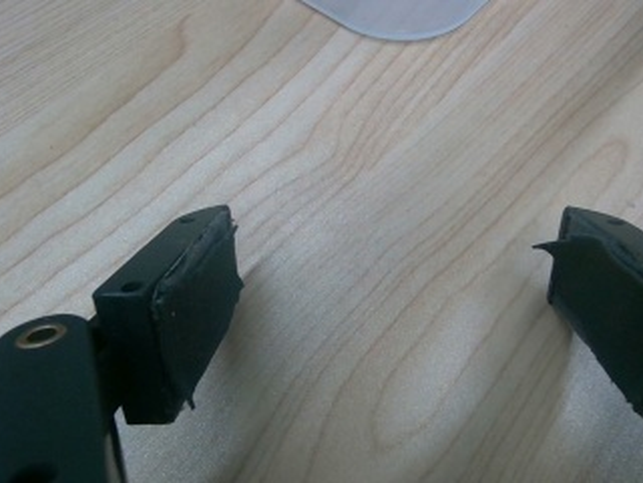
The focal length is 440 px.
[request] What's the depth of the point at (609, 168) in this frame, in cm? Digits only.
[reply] 11.2
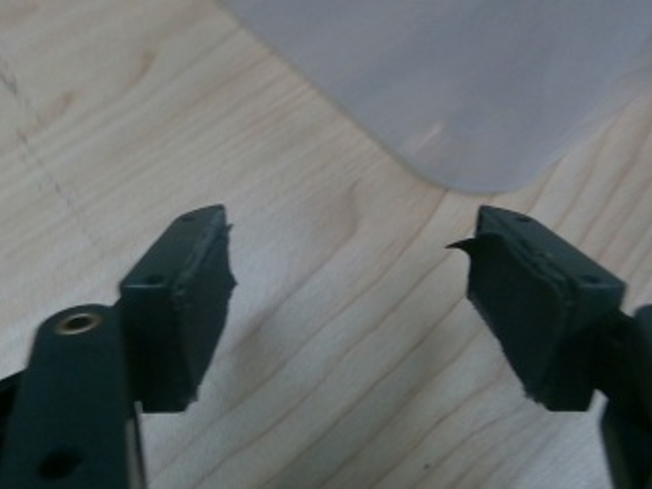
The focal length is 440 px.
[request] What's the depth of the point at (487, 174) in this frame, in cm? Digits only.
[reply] 13.8
